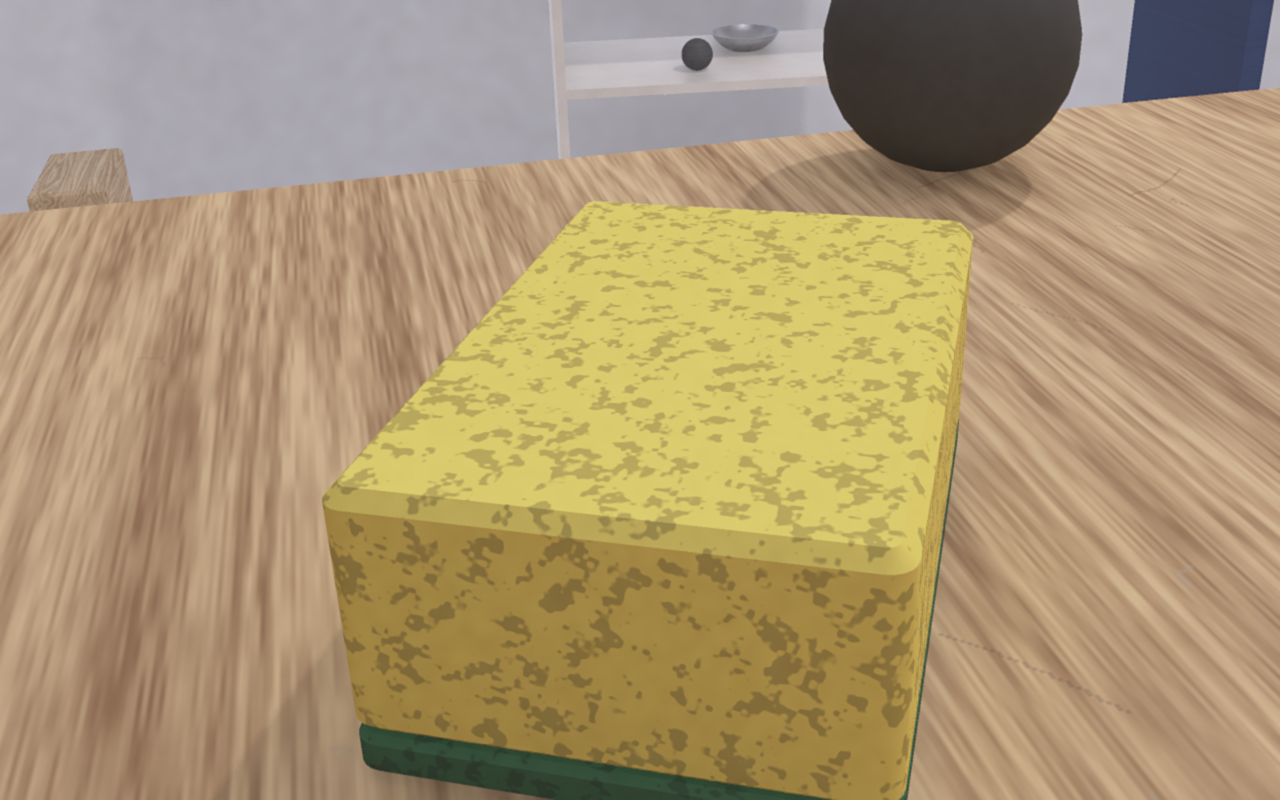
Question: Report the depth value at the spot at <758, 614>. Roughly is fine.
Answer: Around 15 cm

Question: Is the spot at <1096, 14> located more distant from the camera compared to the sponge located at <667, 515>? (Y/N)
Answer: Y

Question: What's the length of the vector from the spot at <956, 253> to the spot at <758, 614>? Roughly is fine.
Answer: Around 9 cm

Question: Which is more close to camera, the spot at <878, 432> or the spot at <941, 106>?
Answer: The spot at <878, 432>

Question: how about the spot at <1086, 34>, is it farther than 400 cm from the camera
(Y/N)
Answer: N

